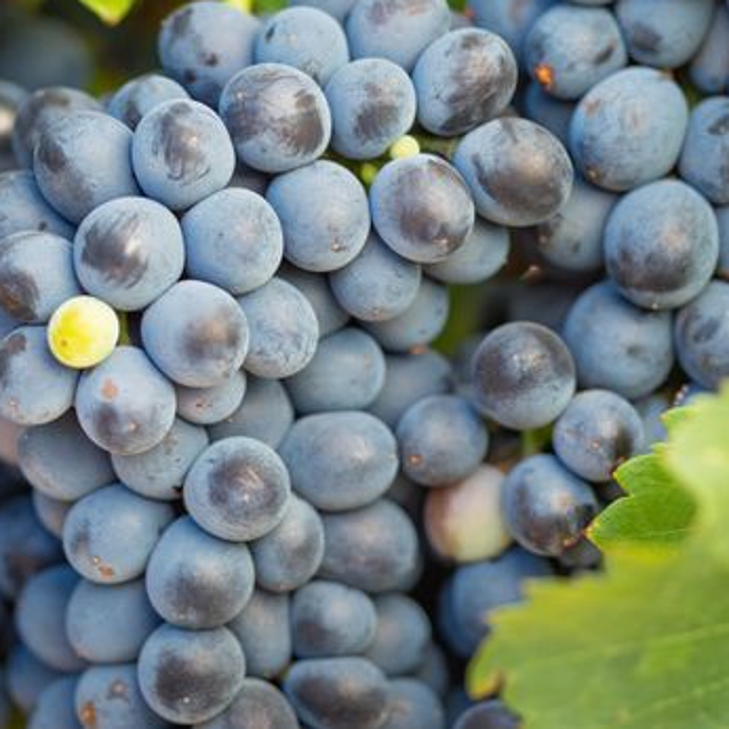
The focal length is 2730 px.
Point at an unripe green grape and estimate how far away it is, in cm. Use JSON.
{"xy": [468, 517], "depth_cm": 37.4}
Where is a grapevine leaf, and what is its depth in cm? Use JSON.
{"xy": [666, 494], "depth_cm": 35.8}
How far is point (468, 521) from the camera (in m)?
0.37
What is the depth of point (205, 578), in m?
0.35
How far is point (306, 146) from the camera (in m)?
0.35
